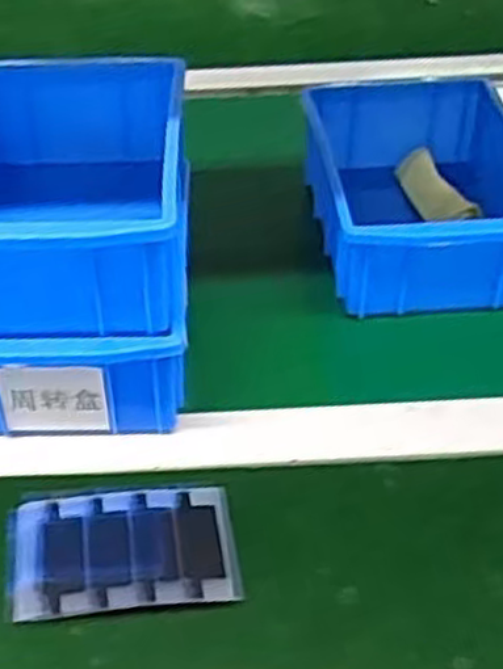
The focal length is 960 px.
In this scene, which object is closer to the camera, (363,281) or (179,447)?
(179,447)

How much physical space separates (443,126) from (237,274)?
0.616 feet

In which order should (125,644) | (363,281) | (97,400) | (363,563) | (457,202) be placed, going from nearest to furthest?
1. (125,644)
2. (363,563)
3. (97,400)
4. (363,281)
5. (457,202)

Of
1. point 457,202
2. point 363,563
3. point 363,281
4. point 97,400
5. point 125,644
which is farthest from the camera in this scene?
point 457,202

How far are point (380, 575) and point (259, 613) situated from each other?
0.195ft

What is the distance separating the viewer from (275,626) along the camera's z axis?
1.335 ft

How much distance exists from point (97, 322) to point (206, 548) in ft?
0.394

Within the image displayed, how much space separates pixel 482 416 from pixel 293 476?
4.23 inches

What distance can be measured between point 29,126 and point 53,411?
200mm

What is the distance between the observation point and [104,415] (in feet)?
1.628

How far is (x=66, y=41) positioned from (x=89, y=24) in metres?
0.033

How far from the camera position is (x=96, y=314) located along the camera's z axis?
0.456 metres

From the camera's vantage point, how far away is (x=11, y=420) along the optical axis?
1.621 feet

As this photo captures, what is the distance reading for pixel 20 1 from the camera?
3.449 ft

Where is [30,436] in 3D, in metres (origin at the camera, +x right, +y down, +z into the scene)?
(-0.118, 0.054, 0.501)

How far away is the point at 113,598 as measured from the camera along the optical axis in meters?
0.406

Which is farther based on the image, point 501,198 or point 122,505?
point 501,198

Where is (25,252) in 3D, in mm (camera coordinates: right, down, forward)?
(-102, -36, 435)

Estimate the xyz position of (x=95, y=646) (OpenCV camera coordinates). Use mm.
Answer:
(-66, 132, 391)

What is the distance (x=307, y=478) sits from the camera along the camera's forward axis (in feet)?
1.567

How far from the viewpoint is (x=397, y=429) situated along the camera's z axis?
19.63 inches

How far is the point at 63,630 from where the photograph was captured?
1.304 ft

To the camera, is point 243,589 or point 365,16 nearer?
point 243,589
